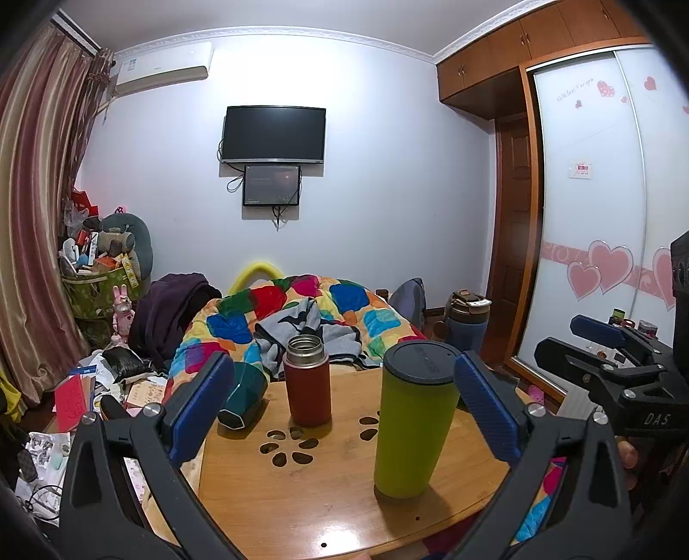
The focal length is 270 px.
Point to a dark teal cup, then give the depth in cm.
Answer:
(243, 396), 32.4 cm

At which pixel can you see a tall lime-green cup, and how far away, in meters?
(411, 427), 0.173 meters

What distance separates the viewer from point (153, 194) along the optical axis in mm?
1548

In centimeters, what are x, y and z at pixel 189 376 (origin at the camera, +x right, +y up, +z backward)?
(-41.5, -26.0, -58.4)

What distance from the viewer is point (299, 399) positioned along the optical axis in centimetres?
32.4

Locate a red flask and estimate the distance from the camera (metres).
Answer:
(308, 384), 0.316 metres

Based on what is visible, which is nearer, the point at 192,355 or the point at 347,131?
the point at 192,355

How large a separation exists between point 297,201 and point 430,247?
49.17 inches

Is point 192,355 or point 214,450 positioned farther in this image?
point 192,355

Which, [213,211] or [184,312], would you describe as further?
[213,211]

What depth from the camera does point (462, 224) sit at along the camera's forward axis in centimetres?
235.2

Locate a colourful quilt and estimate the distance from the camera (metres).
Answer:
[349,297], 1.125 metres

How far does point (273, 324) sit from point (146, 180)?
1.713 meters

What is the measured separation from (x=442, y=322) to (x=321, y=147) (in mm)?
1738

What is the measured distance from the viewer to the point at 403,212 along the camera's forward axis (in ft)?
7.070

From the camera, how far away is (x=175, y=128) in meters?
1.471

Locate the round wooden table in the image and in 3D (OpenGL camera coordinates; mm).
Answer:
(310,496), at (-38, -242, -220)

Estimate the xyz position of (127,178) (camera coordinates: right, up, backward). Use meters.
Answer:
(-1.702, 0.791, -1.436)

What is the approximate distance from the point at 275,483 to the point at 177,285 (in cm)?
90.8

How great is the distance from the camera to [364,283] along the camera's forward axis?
7.276ft

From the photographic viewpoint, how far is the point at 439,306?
2.502 m

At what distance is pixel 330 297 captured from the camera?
1114 millimetres
